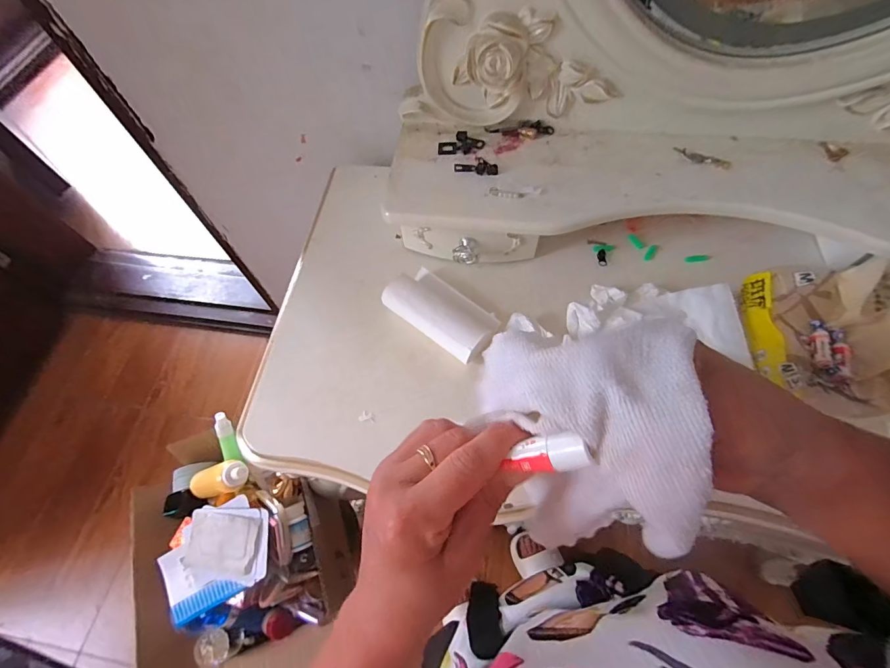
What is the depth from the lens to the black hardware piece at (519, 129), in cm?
49.6
